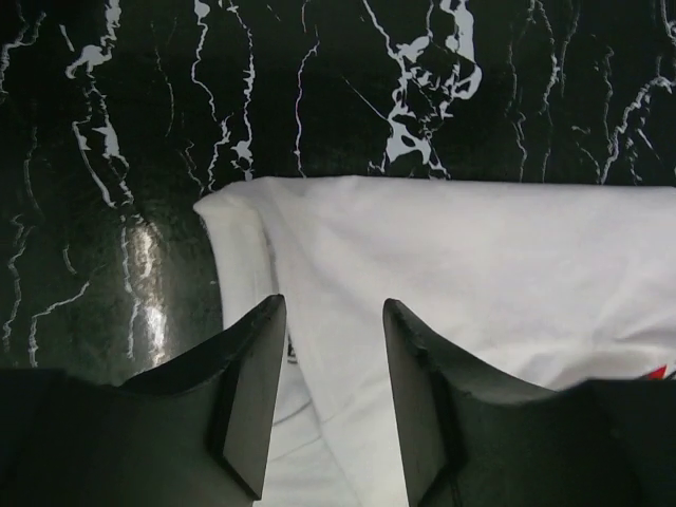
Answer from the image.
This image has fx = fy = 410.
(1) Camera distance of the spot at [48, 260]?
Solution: 21.1 cm
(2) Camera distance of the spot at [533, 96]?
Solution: 25.0 cm
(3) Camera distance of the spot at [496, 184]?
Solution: 25.2 cm
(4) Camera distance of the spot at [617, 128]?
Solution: 26.8 cm
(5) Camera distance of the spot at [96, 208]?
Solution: 21.0 cm
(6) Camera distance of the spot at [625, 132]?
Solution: 27.0 cm
